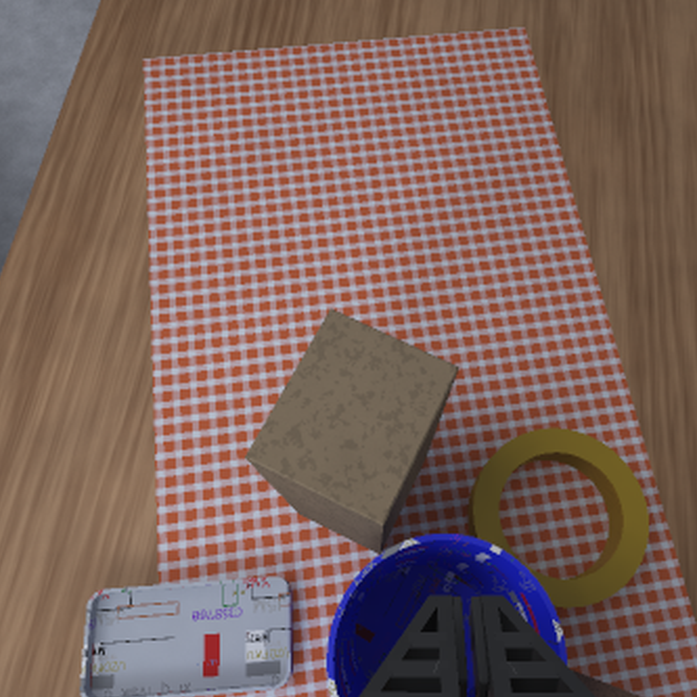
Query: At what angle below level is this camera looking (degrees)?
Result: 67°
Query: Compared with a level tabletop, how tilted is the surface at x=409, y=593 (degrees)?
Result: 0°
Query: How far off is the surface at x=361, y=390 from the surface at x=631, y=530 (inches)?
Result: 8.7 inches
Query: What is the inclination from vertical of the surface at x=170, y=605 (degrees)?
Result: 90°
